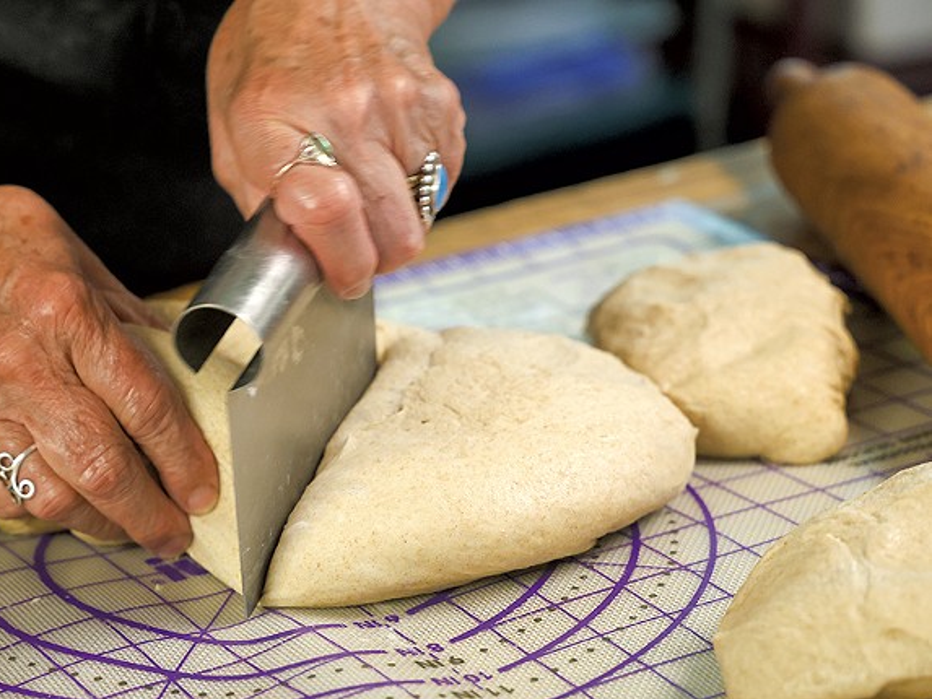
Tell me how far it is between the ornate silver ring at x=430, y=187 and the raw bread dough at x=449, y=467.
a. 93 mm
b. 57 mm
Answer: a
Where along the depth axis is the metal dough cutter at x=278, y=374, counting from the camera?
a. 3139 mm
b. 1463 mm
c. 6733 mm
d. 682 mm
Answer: d
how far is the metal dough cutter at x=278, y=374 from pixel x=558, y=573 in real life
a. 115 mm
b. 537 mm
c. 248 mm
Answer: a
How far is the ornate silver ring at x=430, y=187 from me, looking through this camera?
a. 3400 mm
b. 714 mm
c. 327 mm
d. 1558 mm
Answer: b
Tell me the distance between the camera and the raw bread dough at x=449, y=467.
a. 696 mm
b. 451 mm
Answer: a
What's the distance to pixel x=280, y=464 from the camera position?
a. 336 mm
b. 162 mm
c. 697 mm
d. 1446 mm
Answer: c
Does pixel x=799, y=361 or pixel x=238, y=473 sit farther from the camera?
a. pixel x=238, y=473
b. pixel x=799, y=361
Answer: b
